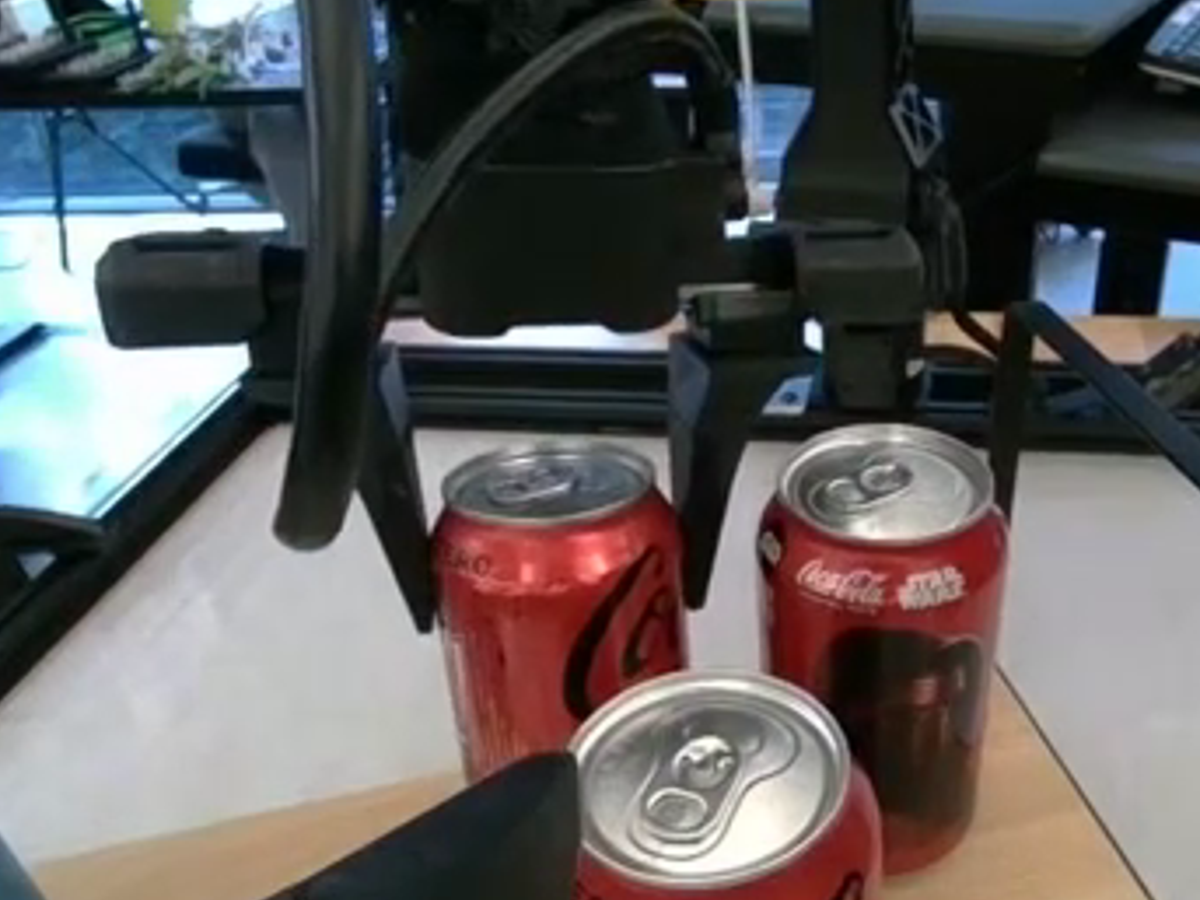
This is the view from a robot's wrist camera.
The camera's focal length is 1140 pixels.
Query: Which of the red cola can @ 879,527 or the red Coca-Cola can @ 732,835 sits with a smaller gap to the image's lower border?
Result: the red Coca-Cola can
Query: Viewed upside down, would the red Coca-Cola can @ 732,835 look lower in the photo than the red cola can @ 879,527?
Result: no
Query: If a printed copy of the photo were rotated by 180 degrees twice, where would the red cola can @ 879,527 be, left or right?
Result: right
